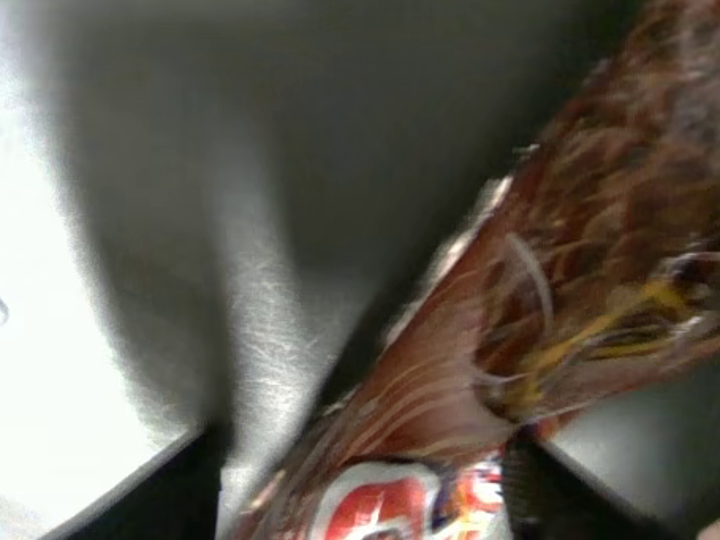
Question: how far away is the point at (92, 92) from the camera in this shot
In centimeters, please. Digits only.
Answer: 6.4

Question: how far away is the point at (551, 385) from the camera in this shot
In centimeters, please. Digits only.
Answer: 8.1

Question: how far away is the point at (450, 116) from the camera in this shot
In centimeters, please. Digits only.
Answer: 6.8

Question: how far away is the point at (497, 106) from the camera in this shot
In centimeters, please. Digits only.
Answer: 6.8

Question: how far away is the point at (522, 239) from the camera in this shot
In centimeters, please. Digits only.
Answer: 7.5

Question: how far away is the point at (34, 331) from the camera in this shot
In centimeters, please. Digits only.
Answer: 8.0

